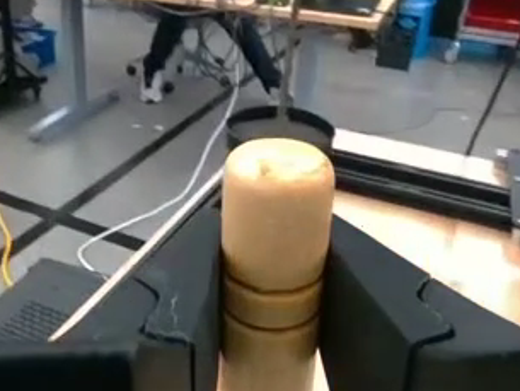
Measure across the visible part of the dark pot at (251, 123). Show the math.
Physical size ≈ 12.0 cm
Edge pixels: (227, 126), (334, 132)
Apparent size = √((334 - 227)² + (132 - 126)²) = 107 px
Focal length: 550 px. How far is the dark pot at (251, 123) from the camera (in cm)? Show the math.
Depth = focal length · physical size / apparent size = 550 · 12.0 / 107 = 61.7 cm
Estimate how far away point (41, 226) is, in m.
2.039
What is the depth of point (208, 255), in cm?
8.3
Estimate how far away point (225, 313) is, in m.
0.088
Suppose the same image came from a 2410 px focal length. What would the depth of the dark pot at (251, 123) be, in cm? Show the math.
Depth = focal length · physical size / apparent size = 2410 · 12.0 / 107 = 270.3 cm
